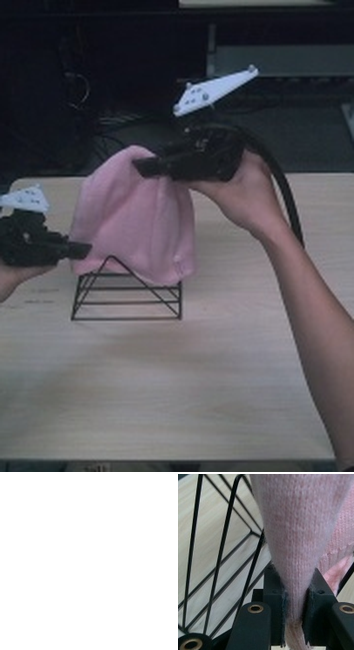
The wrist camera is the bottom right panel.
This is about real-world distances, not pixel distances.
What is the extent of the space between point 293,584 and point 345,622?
27 millimetres

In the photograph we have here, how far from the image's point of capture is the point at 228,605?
26.8cm

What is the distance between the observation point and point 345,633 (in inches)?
2.27

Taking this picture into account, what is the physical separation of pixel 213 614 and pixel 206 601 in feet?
0.075

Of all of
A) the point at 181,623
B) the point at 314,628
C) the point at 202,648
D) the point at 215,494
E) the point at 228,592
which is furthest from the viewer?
the point at 215,494

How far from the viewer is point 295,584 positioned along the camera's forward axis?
82mm

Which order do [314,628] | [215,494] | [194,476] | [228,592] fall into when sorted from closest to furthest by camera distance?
[314,628], [228,592], [215,494], [194,476]

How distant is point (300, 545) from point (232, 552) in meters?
0.253

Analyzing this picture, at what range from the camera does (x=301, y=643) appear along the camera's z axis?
0.107 meters

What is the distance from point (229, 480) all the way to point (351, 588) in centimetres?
34.4

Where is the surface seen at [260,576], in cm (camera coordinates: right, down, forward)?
(-0.8, 2.3, 29.5)

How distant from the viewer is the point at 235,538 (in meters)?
0.338

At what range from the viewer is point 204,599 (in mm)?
271

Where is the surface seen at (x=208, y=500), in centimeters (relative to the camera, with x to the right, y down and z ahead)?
(-11.6, -12.5, 39.3)

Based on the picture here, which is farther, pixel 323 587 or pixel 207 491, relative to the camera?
pixel 207 491

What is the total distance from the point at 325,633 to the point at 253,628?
0.036 metres

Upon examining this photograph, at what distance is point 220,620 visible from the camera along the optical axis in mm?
255

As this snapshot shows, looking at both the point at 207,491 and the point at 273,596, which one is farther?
the point at 207,491

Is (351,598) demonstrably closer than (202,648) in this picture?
No

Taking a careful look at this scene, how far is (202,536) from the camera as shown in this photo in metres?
0.340

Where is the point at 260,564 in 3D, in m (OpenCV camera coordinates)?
(-0.009, 0.004, 0.309)

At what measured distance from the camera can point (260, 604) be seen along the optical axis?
75 mm
